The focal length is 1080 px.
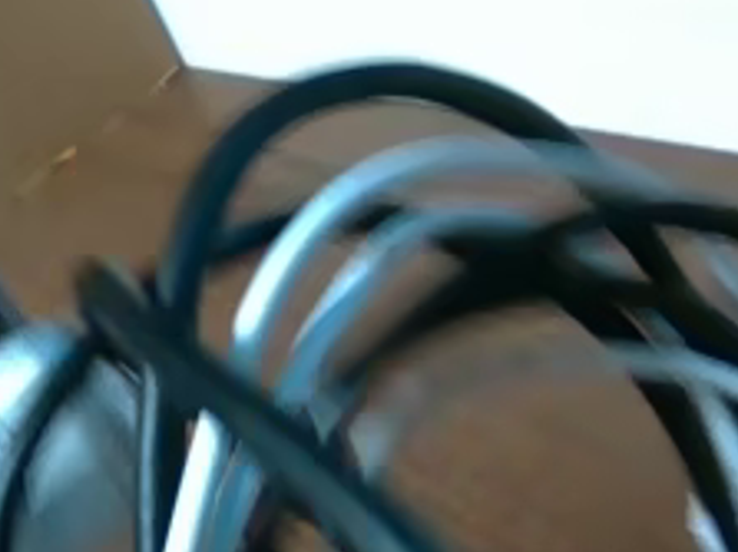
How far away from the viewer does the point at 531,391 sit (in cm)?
54.8

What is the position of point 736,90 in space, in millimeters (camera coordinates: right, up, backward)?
(184, 95, -609)

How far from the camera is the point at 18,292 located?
802mm

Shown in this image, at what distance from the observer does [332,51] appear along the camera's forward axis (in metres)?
0.835

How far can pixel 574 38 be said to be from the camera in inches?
25.89

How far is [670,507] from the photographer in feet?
1.549

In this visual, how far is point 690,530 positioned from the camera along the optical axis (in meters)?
0.461

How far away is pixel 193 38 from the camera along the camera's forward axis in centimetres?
97.0

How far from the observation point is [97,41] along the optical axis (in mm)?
956

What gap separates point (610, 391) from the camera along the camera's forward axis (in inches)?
20.93

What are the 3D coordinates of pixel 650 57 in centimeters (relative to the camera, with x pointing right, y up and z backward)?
(14.7, 11.8, -63.0)
